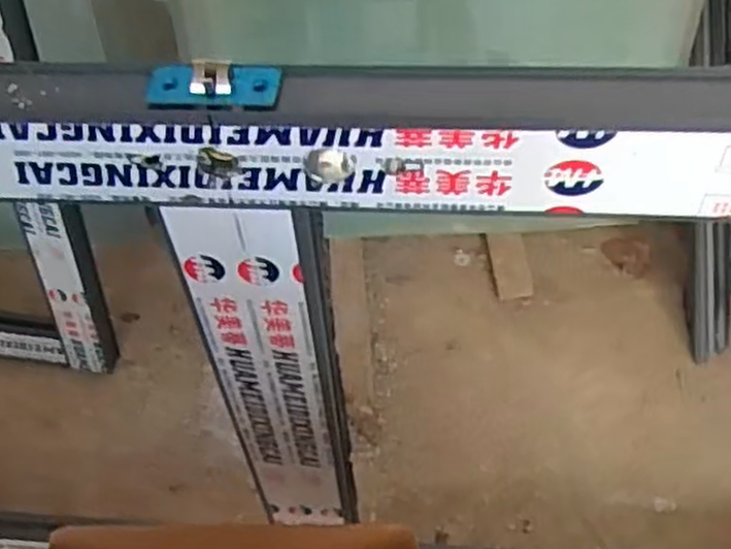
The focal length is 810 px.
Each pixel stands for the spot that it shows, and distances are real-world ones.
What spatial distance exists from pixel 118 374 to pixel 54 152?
29.35 inches

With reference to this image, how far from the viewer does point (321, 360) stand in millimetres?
515

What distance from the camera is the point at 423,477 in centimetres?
96.8

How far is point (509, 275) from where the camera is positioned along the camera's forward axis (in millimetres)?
1126

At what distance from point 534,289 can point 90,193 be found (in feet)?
2.650

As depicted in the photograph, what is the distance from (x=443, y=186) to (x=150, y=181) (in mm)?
138

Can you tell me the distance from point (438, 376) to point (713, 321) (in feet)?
1.155

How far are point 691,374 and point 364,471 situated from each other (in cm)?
42.5

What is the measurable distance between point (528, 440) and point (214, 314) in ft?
1.986

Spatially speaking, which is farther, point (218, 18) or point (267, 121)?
point (218, 18)

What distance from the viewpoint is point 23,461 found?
1052 mm

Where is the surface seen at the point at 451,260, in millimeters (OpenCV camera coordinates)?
(120, -20, 1147)

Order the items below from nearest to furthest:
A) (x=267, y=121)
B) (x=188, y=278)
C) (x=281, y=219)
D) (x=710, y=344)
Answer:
(x=267, y=121) < (x=281, y=219) < (x=188, y=278) < (x=710, y=344)

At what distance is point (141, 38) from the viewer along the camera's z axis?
117.3cm

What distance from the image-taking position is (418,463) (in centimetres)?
97.5

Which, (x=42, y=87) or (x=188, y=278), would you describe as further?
(x=188, y=278)

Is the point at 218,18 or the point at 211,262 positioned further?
the point at 218,18

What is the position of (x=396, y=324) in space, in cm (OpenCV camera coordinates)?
(4.2, 6.7, 109.9)

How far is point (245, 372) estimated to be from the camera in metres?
0.530

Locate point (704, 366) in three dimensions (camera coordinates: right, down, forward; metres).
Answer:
(0.423, 0.115, 1.034)

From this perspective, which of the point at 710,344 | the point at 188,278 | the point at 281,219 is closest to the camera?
the point at 281,219

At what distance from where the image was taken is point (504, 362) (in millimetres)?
1030

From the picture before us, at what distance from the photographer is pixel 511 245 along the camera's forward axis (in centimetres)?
114.8
